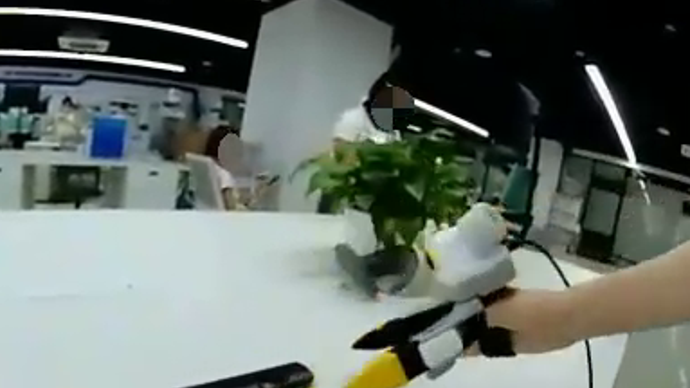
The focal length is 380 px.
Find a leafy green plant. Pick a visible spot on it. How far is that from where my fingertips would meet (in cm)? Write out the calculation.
Where the fingertips would meet: at (301, 377), depth ~ 12.4 cm
Leafy green plant: at (408, 183), depth ~ 69.5 cm
Ahead = object depth - fingertip depth = 69.5 - 12.4 = 57.1 cm
Right of the fingertips ~ 18.8 cm
Down from the fingertips ~ -13.9 cm
Straight-line distance = sqrt(ahead**2 + right**2 + down**2) = sqrt(57.1**2 + 18.8**2 + (-13.9)**2) = 61.7 cm
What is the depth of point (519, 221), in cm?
167.4
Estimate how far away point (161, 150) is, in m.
2.99
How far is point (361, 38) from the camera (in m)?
2.96
